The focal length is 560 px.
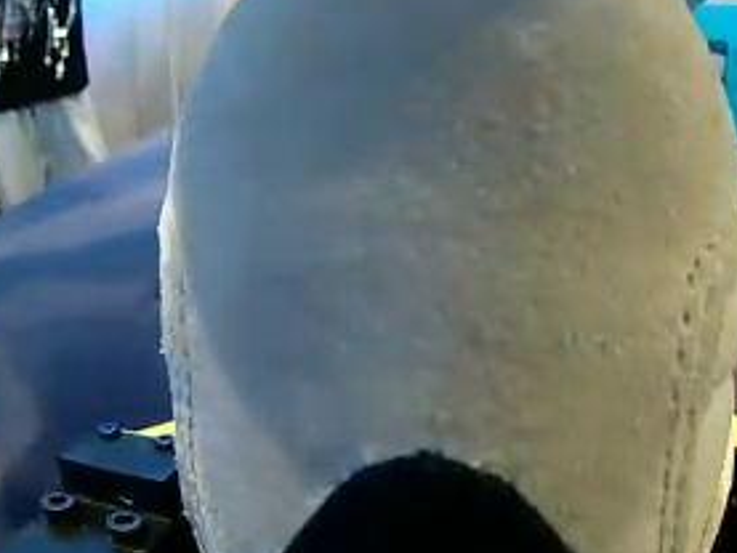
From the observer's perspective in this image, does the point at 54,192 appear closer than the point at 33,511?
No

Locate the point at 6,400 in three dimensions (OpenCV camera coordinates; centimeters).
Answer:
(-13.7, 5.0, 17.6)

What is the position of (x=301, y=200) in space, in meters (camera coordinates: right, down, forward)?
(-0.006, -0.007, 0.053)

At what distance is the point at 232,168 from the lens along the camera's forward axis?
5.6 cm

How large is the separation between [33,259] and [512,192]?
32.6 centimetres

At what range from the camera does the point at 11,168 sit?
4.449ft

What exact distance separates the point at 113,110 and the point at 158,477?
7.455ft

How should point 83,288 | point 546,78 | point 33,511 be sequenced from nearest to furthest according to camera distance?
1. point 546,78
2. point 33,511
3. point 83,288

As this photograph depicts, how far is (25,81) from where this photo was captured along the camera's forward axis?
50.43 inches

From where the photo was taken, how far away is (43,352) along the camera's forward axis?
0.205m

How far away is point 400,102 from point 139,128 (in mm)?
2320

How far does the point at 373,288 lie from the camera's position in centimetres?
5.1

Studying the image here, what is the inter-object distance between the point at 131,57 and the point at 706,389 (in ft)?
7.577

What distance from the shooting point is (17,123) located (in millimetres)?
1329

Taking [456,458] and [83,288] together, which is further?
[83,288]

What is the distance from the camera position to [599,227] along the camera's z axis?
49 mm

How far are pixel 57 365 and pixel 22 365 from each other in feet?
0.058

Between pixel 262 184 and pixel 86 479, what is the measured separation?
6.3cm

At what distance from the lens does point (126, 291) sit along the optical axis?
0.255m

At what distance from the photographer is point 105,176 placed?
45.3 centimetres

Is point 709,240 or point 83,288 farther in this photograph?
point 83,288

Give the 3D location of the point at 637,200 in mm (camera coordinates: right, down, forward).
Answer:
(26, -7, 49)

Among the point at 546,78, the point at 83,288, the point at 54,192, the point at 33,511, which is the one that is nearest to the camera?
the point at 546,78
